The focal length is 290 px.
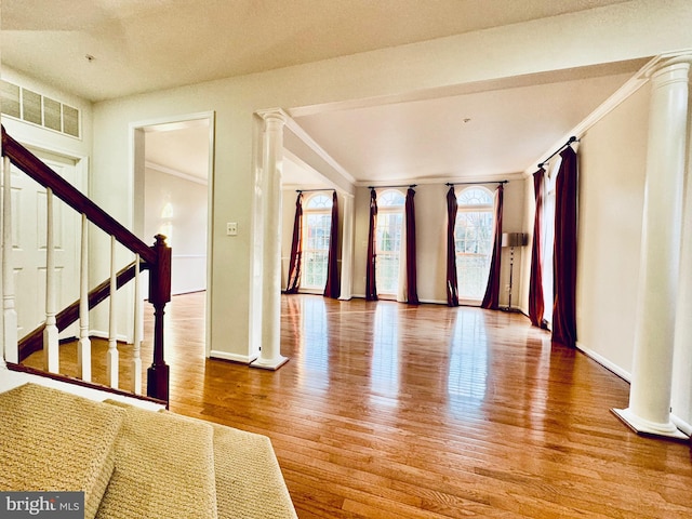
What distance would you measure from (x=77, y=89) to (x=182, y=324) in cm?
299

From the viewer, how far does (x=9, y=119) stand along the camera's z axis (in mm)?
2686

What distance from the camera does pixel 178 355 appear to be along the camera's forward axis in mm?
2951

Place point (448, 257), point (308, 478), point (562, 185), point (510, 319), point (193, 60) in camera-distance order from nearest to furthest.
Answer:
point (308, 478) → point (193, 60) → point (562, 185) → point (510, 319) → point (448, 257)

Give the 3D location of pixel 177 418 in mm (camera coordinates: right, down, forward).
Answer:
(-704, 667, 1213)

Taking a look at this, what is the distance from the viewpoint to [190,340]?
3.47m

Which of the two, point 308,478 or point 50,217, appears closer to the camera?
point 50,217

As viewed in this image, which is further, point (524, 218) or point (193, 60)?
point (524, 218)

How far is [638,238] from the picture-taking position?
8.16ft

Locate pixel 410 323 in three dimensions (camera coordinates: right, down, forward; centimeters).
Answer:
(100, 100, 452)

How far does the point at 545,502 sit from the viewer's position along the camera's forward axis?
1.28 m

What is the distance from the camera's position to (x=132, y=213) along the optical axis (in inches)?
126

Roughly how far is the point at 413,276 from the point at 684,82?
4.88 meters

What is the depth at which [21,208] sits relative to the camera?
2.84 metres

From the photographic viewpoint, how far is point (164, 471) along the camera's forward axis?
0.91 meters

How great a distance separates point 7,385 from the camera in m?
0.98

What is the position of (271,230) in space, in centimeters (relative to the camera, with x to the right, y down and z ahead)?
(-69, -27, 270)

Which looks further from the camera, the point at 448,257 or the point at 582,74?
the point at 448,257

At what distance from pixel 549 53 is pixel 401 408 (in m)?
2.64

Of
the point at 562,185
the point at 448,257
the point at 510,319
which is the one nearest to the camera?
the point at 562,185

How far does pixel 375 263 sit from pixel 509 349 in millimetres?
3779

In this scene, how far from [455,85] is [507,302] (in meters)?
5.03

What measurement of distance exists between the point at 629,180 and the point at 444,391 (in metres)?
2.54
